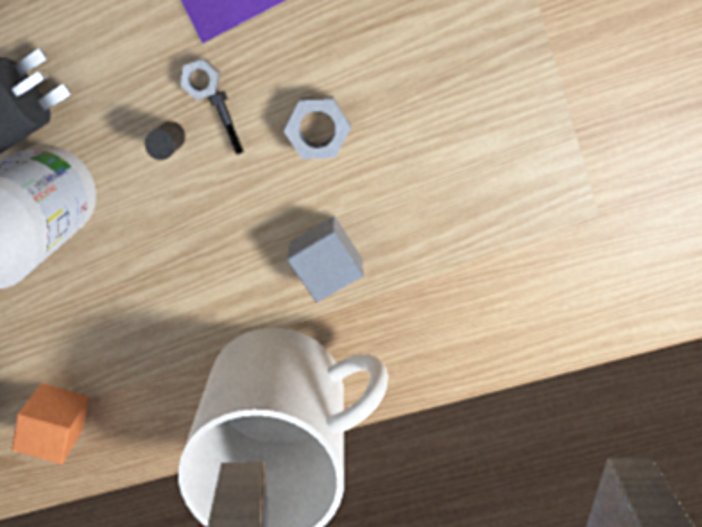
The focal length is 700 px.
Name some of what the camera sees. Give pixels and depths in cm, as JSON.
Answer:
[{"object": "block", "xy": [325, 259], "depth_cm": 39.7}, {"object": "mug", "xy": [289, 452], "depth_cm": 46.4}, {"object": "bolt", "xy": [226, 120], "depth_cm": 39.3}, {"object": "nut", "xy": [305, 144], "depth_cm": 38.9}, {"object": "cap", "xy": [165, 140], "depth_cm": 37.5}, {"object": "bottle", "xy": [0, 221], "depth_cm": 31.6}]

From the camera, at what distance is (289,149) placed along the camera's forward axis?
0.41 m

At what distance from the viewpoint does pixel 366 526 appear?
1.67 meters

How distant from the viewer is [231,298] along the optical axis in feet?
1.44

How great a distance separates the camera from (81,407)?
44.9 cm

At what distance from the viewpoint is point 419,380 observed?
464 mm

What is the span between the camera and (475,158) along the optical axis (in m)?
0.41

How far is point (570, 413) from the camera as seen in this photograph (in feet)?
5.13

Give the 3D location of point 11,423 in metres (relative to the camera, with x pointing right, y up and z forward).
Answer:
(-0.237, -0.112, 0.471)

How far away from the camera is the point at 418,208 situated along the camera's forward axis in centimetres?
42.1
